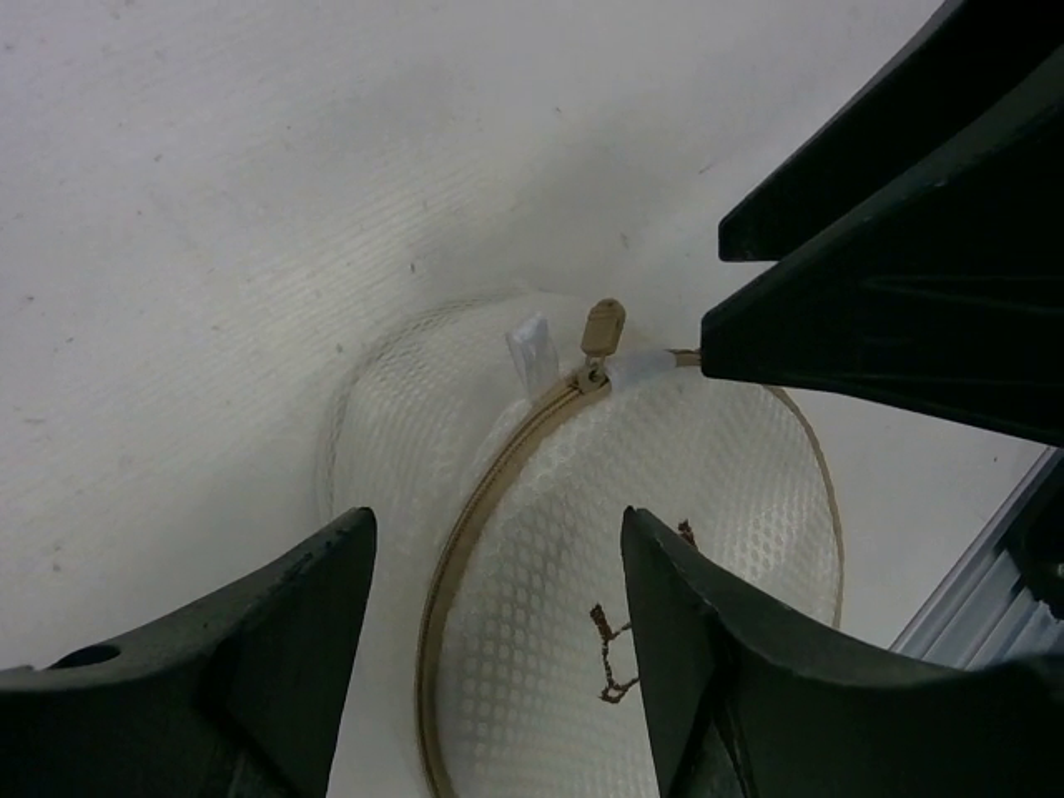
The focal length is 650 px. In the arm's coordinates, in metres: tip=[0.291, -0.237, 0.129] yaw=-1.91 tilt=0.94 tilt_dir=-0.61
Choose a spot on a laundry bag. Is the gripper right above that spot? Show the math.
Laundry bag: pixel (697, 482)
Going straight down, the gripper lands at: (498, 508)
Error right in the image: about 0.066 m
Error up in the image: about 0.004 m
Image right, in the arm's axes = (cos(yaw), sin(yaw)) = (cos(-1.91), sin(-1.91)) = (-0.333, -0.943)
Image up, in the arm's axes = (-sin(yaw), cos(yaw)) = (0.943, -0.333)
Move = error right * image right + error up * image up = 0.066 * (-0.333, -0.943) + 0.004 * (0.943, -0.333) = (-0.018, -0.064) m
Goal = tip + move = (0.291, -0.237) + (-0.018, -0.064) = (0.273, -0.301) m
Distance to move = sqrt((-0.018)^2 + (-0.064)^2) = 0.066 m
Lined up (within 0.02 m)? 0.066 >= 0.02, so no
